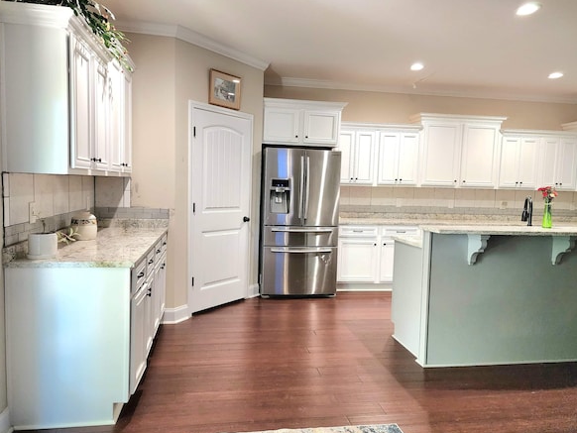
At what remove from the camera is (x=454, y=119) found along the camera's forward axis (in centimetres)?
510

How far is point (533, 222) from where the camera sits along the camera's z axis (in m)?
5.67

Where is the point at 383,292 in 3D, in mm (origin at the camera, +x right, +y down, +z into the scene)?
(1220, 986, 4934)

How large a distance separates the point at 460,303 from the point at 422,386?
708 mm

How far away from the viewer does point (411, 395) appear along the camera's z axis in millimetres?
2473

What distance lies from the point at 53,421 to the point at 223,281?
222 centimetres

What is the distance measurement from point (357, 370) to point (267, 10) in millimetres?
2858

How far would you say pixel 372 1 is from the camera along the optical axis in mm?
2832

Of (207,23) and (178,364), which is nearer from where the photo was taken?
(178,364)

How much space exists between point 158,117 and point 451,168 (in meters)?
3.83

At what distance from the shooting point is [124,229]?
3.33 m

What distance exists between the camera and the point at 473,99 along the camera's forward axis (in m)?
5.52

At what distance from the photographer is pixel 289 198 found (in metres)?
4.39

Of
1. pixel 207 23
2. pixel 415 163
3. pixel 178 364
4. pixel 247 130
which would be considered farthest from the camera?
pixel 415 163

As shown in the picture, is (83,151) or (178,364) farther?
(178,364)

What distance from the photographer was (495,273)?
116 inches

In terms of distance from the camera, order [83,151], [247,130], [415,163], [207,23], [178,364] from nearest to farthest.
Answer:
[83,151], [178,364], [207,23], [247,130], [415,163]

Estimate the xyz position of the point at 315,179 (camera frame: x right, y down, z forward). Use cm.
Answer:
(31, -43, 442)

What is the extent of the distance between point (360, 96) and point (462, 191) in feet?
6.68

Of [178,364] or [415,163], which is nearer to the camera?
[178,364]

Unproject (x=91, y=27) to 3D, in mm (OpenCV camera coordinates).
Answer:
(-1162, -1117, 2200)

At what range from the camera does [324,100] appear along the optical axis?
520 centimetres

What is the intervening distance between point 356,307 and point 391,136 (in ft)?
7.49
